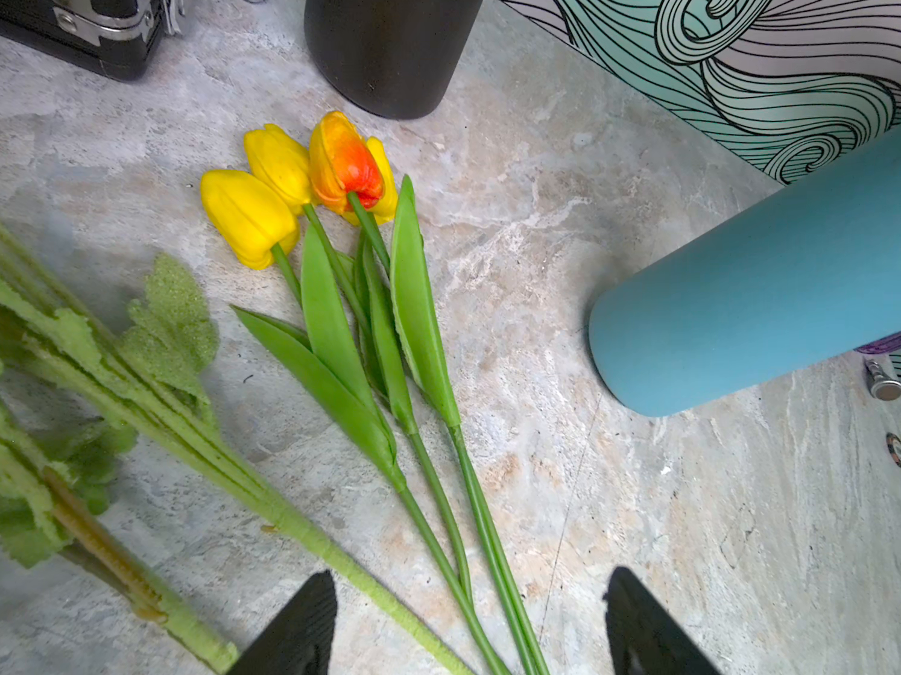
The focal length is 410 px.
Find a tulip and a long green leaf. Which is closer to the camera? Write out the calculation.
Tulip: pixel (251, 215), depth ≈ 18.9 cm
Long green leaf: pixel (415, 318), depth ≈ 21.0 cm
Compare the depths: 18.9 < 21.0
Answer: tulip
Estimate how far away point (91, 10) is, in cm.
17.6
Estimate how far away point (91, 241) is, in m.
0.184
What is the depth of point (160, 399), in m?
0.160
